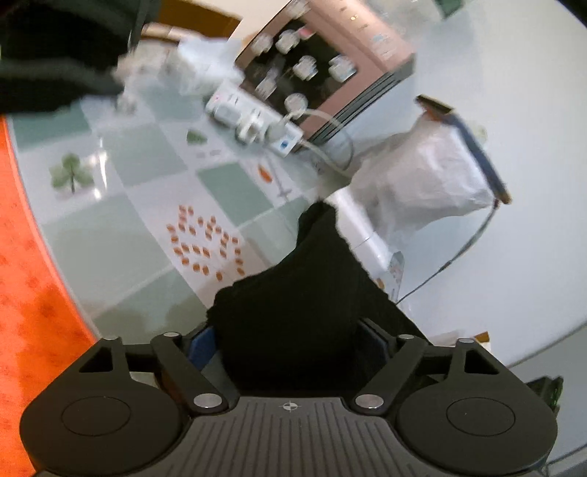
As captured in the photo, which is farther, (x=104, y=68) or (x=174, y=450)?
(x=104, y=68)

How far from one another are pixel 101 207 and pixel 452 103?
76.6 cm

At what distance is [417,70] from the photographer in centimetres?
53.9

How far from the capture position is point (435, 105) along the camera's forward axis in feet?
1.06

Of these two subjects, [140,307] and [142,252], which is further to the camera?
[142,252]

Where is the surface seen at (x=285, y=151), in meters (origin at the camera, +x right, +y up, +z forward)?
(-0.009, 0.200, 0.510)

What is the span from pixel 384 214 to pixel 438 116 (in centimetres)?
17.6

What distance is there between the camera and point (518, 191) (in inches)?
21.92

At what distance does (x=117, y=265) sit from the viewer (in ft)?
0.67

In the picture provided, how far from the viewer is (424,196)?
1.142ft

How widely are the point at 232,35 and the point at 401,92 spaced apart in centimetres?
52.4

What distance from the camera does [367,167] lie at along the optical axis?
44.1 centimetres

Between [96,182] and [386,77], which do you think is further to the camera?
[386,77]

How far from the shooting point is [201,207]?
308mm

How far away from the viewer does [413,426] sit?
0.155 ft

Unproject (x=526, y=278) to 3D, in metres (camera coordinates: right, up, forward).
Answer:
(0.747, -0.074, 0.630)

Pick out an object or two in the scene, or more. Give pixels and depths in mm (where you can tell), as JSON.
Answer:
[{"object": "plastic bag", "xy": [421, 180], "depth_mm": 339}, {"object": "tiled tablecloth", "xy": [121, 235], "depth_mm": 218}, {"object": "black knitted garment", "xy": [301, 312]}, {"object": "orange cloth", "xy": [29, 300]}, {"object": "white power strip", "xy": [256, 124], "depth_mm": 422}, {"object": "pink cabinet", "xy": [330, 62], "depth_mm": 442}]

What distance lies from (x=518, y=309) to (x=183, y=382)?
1.01 meters
